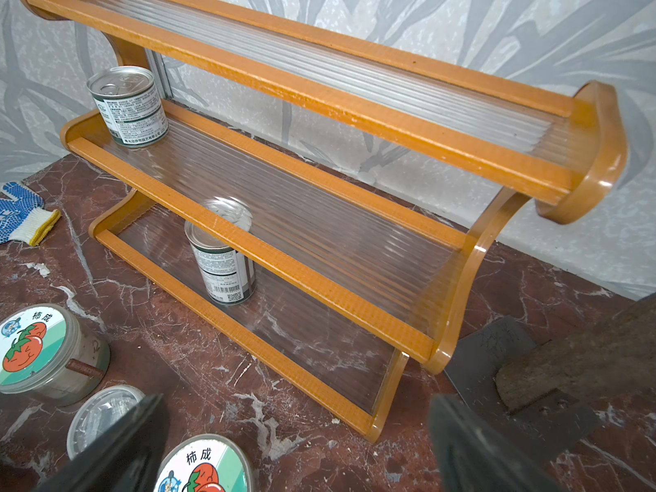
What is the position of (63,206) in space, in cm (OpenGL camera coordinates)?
(-48.4, 6.8, -45.4)

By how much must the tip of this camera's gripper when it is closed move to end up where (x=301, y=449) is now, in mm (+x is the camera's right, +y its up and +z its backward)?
(-21, -165, -217)

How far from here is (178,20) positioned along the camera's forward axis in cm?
24.3

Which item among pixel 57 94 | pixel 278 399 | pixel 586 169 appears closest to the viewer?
pixel 586 169

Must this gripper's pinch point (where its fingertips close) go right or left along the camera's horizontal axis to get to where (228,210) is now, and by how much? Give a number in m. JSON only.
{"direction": "left", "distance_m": 0.105}

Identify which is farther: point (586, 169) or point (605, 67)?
point (605, 67)

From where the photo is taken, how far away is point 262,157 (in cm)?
34.9

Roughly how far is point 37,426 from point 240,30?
451mm

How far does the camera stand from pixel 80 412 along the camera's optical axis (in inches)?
9.50

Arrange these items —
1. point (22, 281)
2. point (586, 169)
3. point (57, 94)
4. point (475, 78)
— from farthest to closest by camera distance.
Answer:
point (57, 94), point (22, 281), point (475, 78), point (586, 169)

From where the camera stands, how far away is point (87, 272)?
0.391 metres

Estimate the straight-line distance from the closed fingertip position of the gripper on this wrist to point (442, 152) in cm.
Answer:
14.0

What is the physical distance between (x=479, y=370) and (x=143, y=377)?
438 mm

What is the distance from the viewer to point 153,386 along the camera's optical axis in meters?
0.321

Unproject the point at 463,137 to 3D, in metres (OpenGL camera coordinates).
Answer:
(0.075, 0.057, -0.166)

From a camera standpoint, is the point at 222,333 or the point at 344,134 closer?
the point at 222,333

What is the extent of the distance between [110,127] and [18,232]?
28.6 cm

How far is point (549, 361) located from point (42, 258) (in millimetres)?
696

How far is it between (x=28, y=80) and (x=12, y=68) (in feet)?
0.089

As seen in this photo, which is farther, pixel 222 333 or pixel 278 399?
pixel 222 333

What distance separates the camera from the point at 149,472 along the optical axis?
78 mm

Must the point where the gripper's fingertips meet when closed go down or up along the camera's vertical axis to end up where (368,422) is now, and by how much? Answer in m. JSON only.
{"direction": "down", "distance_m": 0.134}

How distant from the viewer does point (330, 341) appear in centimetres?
38.6

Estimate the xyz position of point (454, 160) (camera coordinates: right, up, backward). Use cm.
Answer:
(6.9, 4.4, -16.1)

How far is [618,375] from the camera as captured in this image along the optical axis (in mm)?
270

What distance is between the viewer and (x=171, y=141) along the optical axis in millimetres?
352

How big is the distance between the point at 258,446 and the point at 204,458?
0.314ft
